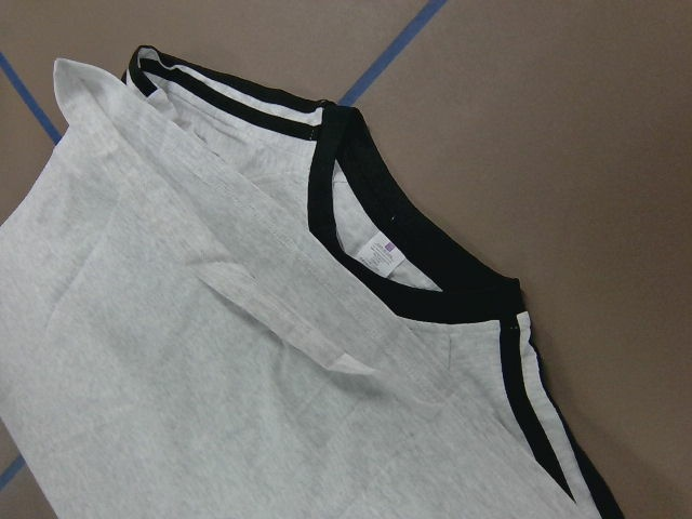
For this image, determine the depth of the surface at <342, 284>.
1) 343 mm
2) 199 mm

1

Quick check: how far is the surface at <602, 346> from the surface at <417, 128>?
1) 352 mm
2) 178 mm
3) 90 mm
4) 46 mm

2

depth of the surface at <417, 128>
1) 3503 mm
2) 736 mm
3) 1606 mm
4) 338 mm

4

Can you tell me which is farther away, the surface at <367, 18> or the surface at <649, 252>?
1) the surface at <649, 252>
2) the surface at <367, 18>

2

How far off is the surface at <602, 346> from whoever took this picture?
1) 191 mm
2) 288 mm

2

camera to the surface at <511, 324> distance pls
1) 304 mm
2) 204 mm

1

